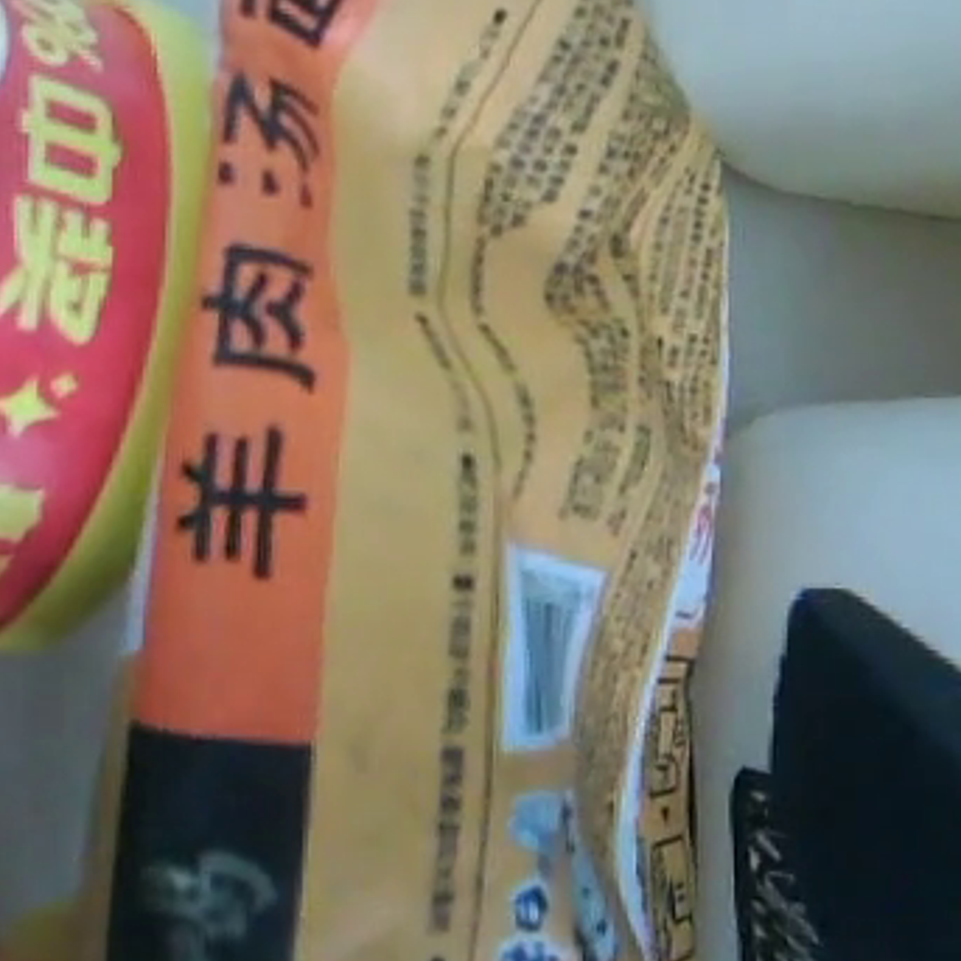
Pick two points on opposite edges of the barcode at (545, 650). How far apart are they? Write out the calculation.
True size ≈ 1.7 cm
Edges: (534, 746), (557, 560)
Size in pixels = sqrt((557 - 534)^2 + (746 - 560)^2) = 187 px
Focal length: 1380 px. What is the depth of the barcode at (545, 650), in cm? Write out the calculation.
Distance = focal length * true size / size in pixels = 1380 * 1.7 / 187 = 12.5 cm
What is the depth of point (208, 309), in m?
0.112
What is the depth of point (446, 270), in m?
0.125
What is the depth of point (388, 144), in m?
0.121
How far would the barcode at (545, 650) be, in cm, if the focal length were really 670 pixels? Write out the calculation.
Distance = focal length * true size / size in pixels = 670 * 1.7 / 187 = 6.1 cm
